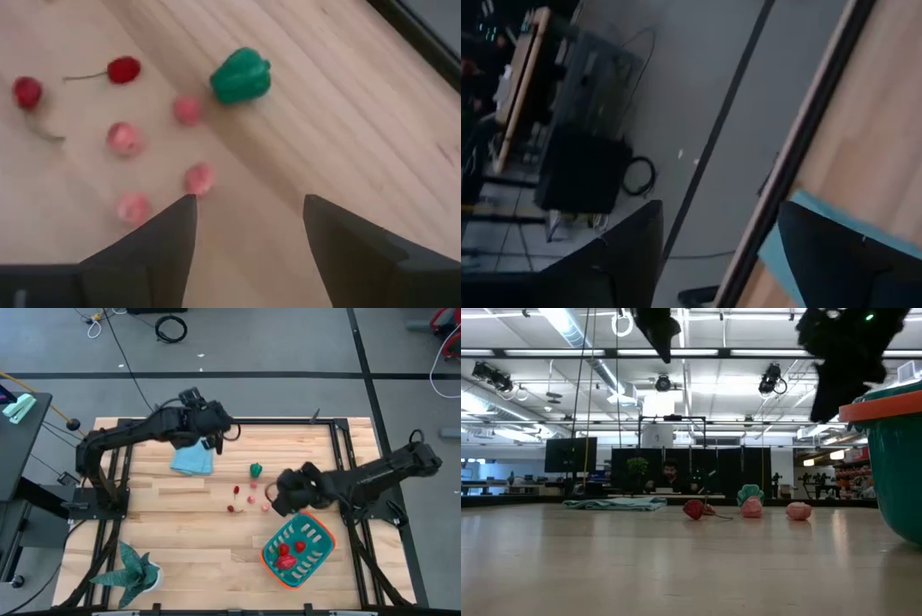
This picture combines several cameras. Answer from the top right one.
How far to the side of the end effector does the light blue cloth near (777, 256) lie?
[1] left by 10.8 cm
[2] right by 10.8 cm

[2] right by 10.8 cm

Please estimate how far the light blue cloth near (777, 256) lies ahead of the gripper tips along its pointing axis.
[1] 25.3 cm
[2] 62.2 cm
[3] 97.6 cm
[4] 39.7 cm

[1] 25.3 cm

